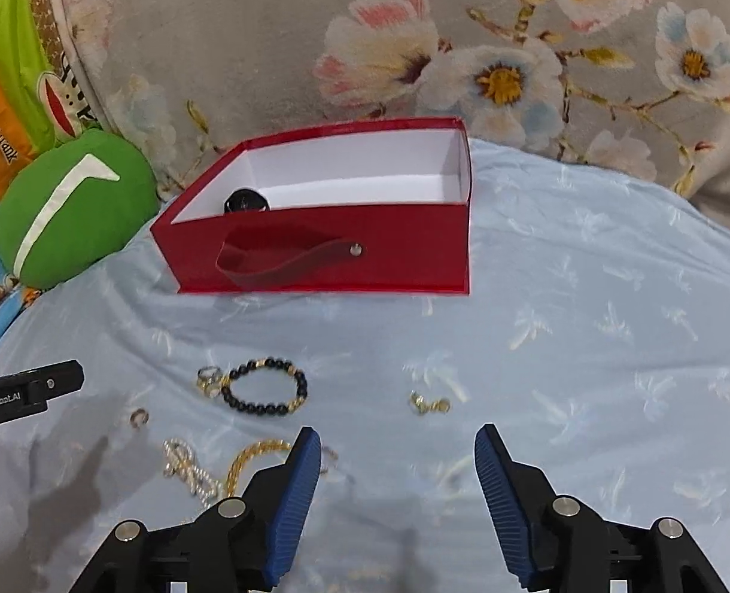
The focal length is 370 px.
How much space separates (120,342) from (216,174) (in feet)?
0.827

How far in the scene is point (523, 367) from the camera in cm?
25.2

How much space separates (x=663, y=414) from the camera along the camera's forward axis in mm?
193

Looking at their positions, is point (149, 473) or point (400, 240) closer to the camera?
point (149, 473)

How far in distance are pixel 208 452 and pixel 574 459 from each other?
24.1cm

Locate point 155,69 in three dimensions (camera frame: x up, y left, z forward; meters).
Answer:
(0.390, 0.354, 0.463)

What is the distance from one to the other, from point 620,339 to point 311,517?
27.7 cm

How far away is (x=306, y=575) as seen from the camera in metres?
0.152

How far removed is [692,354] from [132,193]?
33.50 inches

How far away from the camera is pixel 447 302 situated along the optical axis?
1.054ft

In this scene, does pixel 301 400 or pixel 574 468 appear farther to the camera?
pixel 301 400

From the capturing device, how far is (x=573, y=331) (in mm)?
275

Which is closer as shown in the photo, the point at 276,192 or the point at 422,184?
the point at 422,184

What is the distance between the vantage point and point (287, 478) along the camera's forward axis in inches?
3.39

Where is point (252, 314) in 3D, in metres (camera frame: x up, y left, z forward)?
(-0.015, 0.107, 0.342)

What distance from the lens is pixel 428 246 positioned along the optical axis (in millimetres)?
305

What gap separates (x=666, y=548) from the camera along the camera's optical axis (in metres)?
0.044

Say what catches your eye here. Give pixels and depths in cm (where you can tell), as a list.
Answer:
- gold chain [252,461]
- floral quilt [456,33]: 39.1 cm
- green round cushion [73,206]
- red box [396,260]: 32.1 cm
- black-and-gold bead bracelet [267,389]
